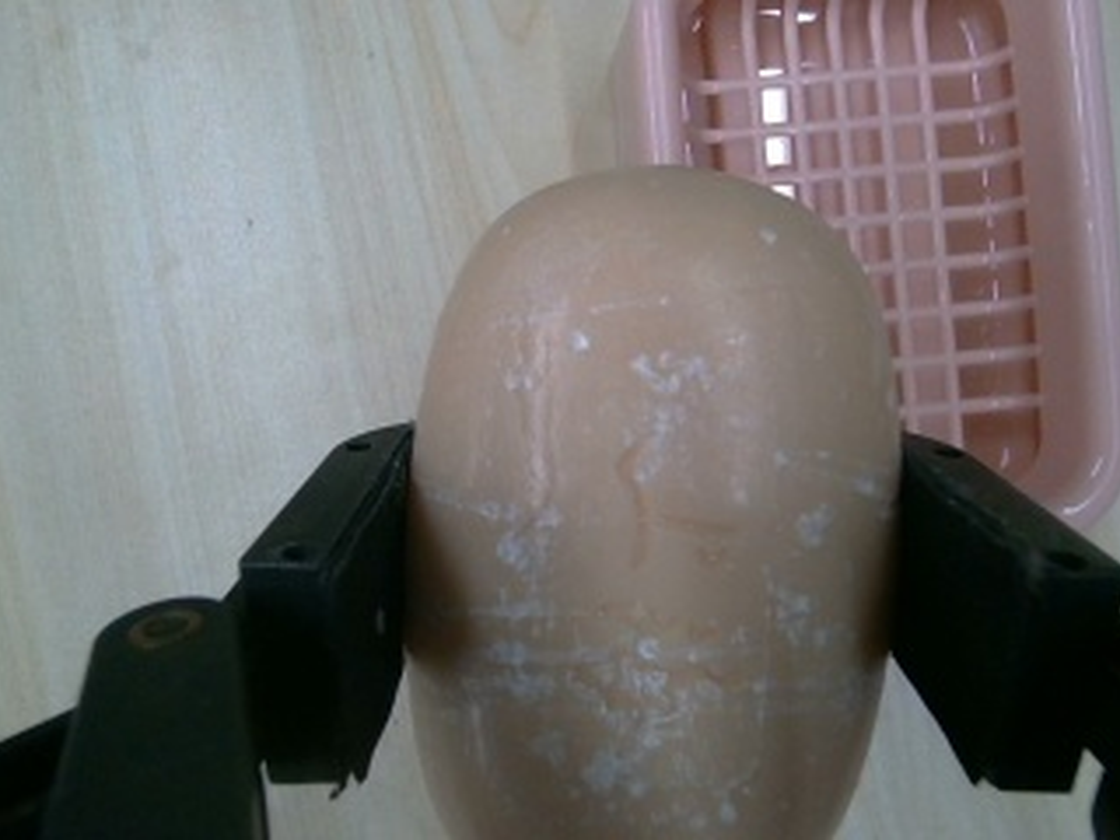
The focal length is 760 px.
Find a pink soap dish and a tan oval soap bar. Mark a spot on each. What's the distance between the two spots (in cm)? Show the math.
Pink soap dish: pixel (908, 113), depth ≈ 15.3 cm
Tan oval soap bar: pixel (656, 449), depth ≈ 6.8 cm
Offset across the image ≈ 8.9 cm
Depth offset = 15.3 − 6.8 = 8.5 cm
Straight-line distance = √(offset across the image² + depth offset²) = √(8.9² + 8.5²) = 12.3 cm
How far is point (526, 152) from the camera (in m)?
0.168
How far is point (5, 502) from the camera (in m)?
0.167
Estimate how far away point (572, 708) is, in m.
0.069
